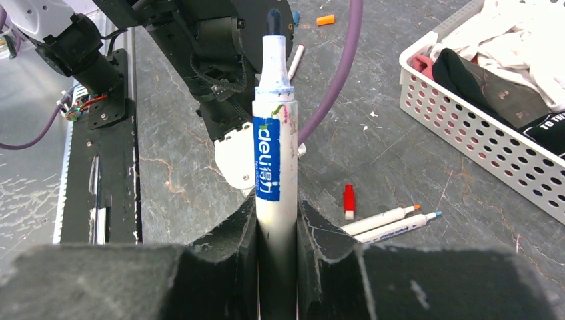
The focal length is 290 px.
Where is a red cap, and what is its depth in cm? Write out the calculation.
Pixel: (348, 193)
Edges: (349, 185), (349, 210)
Size in the image = 210 - 185 = 25 px
Real size ≈ 3.0 cm
Depth = focal length * real size / size in the image = 290 * 3.0 / 25 = 34.8 cm
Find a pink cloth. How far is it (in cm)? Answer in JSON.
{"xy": [422, 61], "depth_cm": 32.4}
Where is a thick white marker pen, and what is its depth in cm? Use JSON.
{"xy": [416, 221], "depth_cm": 30.8}
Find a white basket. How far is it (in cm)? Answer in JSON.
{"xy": [509, 155], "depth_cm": 28.1}
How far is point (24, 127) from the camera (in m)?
0.539
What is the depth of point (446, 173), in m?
0.337
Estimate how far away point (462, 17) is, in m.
0.342
